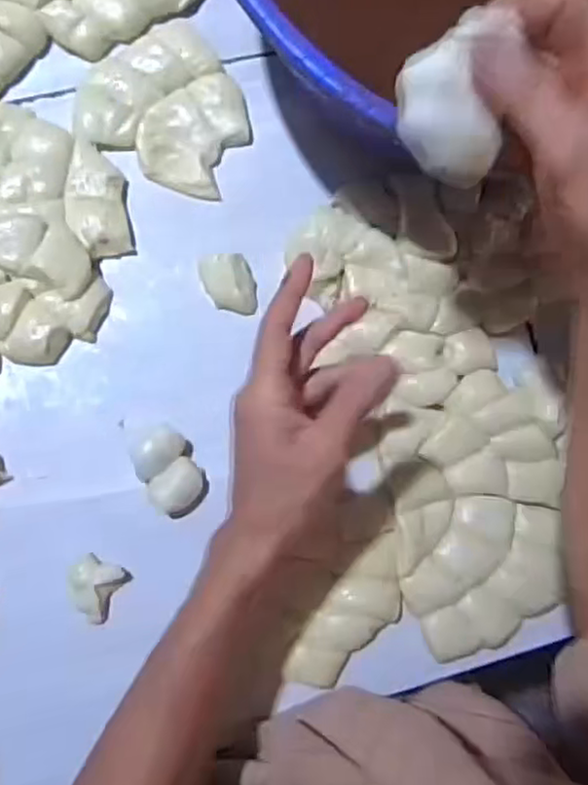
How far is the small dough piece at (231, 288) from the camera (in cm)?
49.4
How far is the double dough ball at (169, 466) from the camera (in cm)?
48.0
